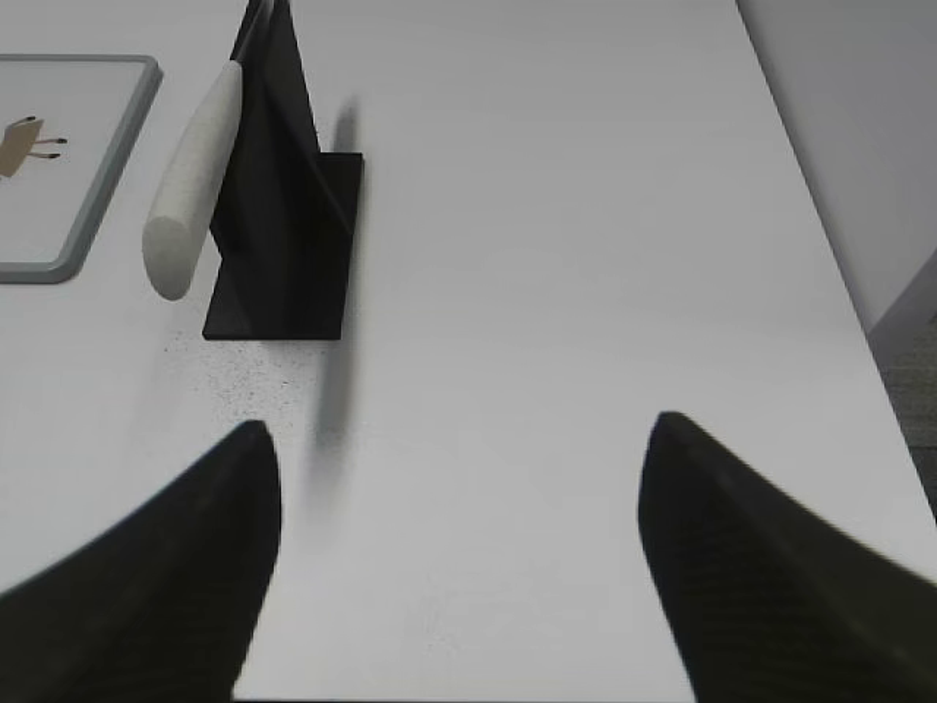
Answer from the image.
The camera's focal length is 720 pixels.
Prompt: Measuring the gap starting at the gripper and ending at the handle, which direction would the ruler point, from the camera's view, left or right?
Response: Left.

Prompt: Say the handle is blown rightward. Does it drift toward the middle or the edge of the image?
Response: The middle.

